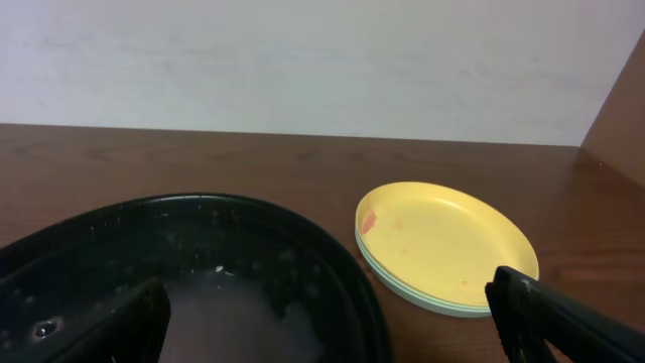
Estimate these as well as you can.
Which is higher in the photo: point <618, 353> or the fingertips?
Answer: the fingertips
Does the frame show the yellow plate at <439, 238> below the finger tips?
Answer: no
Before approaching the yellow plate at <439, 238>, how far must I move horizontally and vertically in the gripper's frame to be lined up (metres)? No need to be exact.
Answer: 0.13 metres right, 0.14 metres down
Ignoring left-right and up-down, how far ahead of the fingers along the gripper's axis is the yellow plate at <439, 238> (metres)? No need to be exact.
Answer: 0.24 metres
